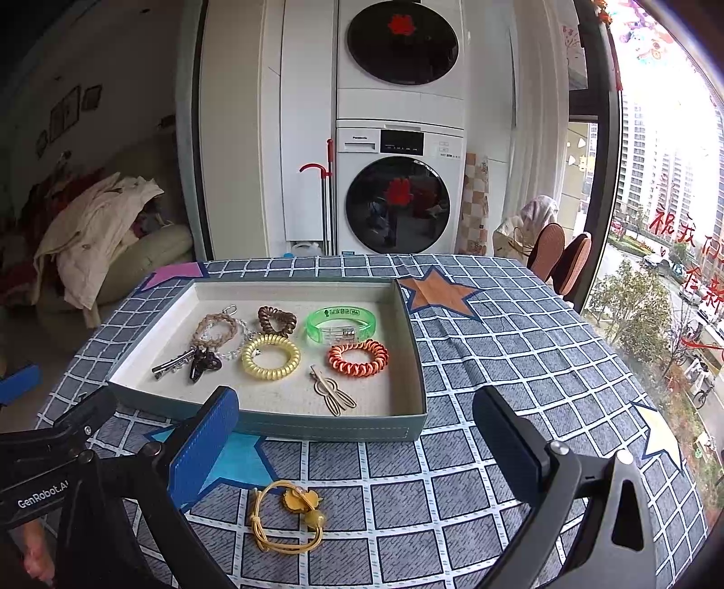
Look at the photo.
### I'd like the distance from the camera to the spot at pixel (x=302, y=247). (Unit: inches)
55.6

### Looking at this photo, is the charm at (x=298, y=500) farther from the camera than the shallow teal box at (x=334, y=427)? (Y/N)
N

### How far does the camera sit from the spot at pixel (x=579, y=369), in inches?
9.7

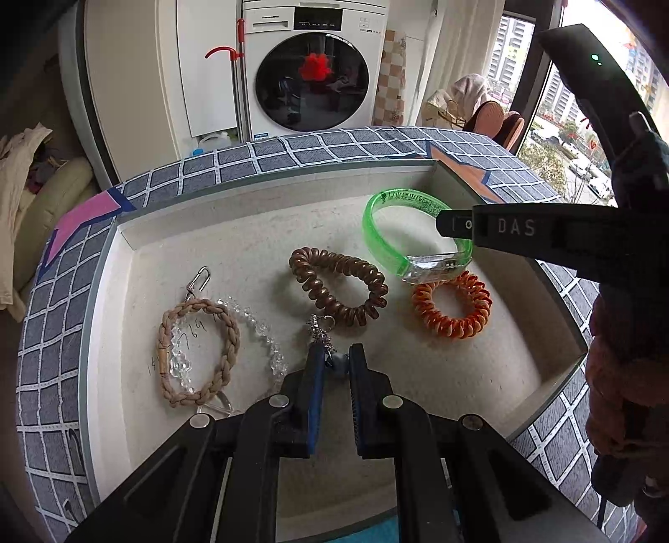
### I'd like the distance from the camera to the spot at pixel (x=505, y=394). (Unit: inches)
4.9

### Looking at this photo, is the spot at pixel (x=465, y=189) farther from the camera than the spot at pixel (x=188, y=139)? (Y/N)
N

### How far does the camera sit from the spot at pixel (x=287, y=337), in inches?
5.4

